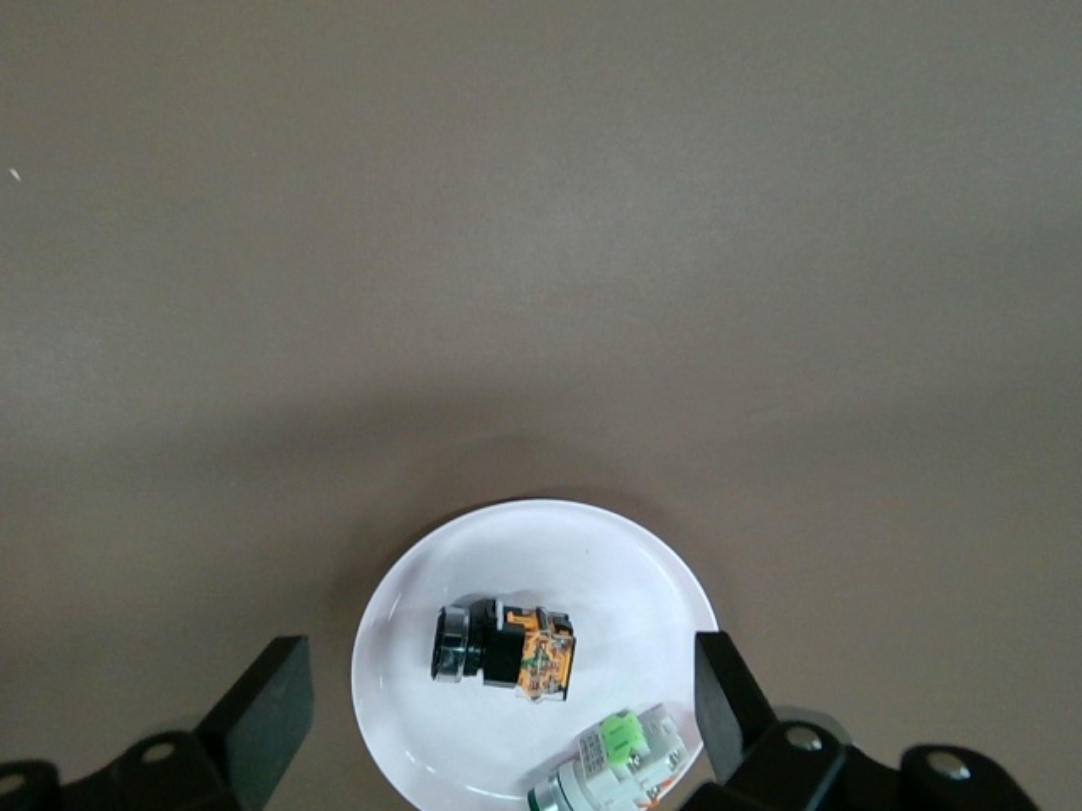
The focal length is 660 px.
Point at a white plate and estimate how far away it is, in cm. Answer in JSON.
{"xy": [460, 747], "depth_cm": 34.2}
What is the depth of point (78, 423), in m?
0.31
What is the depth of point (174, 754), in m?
0.10
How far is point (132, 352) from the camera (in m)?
0.31
